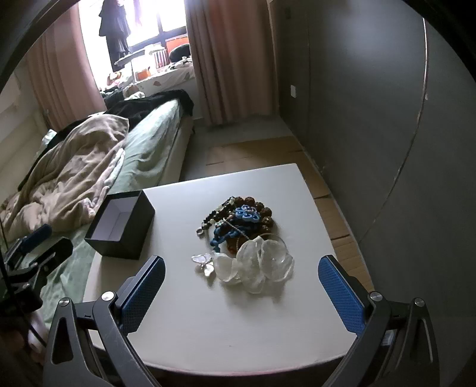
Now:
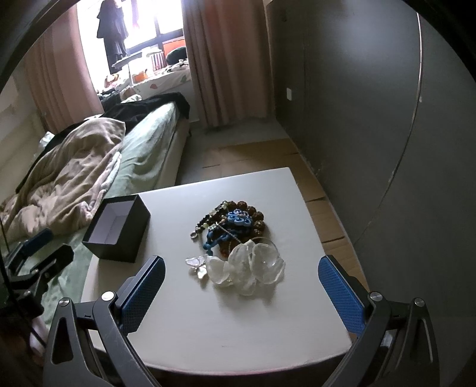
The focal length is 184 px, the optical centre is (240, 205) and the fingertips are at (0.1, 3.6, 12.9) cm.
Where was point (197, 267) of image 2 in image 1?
[203, 264]
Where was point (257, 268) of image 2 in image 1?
[266, 265]
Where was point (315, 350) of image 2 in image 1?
[323, 350]
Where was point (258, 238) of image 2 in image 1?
[266, 234]
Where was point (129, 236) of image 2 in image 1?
[133, 233]
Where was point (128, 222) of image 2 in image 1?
[131, 218]
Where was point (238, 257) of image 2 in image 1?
[246, 254]
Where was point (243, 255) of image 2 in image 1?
[251, 252]
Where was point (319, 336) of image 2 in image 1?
[327, 335]
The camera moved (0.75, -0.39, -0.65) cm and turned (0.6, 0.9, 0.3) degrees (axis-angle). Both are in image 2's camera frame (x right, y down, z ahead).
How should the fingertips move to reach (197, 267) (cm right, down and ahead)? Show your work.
Match in image 1: (203, 264)
Lens distortion: small
Without the rotation = (203, 264) rotated by (-0.6, -0.9, -0.3) degrees = (200, 267)
Shift in x = 200 - 197 = 3 px, too small to triangulate
Depth ≈ 25.5 cm
Right of the camera ≈ -6.4 cm
Down from the camera ≈ 9.2 cm
Offset = (right, down, depth) - fingertips = (-6.4, 9.2, 25.5) - (0.1, 3.6, 12.9) = (-6.5, 5.6, 12.6) cm
Between the fingers? no
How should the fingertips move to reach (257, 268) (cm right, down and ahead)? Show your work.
Match in image 1: (266, 265)
Lens distortion: small
Without the rotation = (266, 265) rotated by (-0.6, -0.9, -0.3) degrees = (263, 267)
Shift in x = 263 - 257 = 6 px, too small to triangulate
Depth ≈ 23.6 cm
Right of the camera ≈ 2.3 cm
Down from the camera ≈ 8.5 cm
Offset = (right, down, depth) - fingertips = (2.3, 8.5, 23.6) - (0.1, 3.6, 12.9) = (2.2, 4.9, 10.7) cm
Between the fingers? no
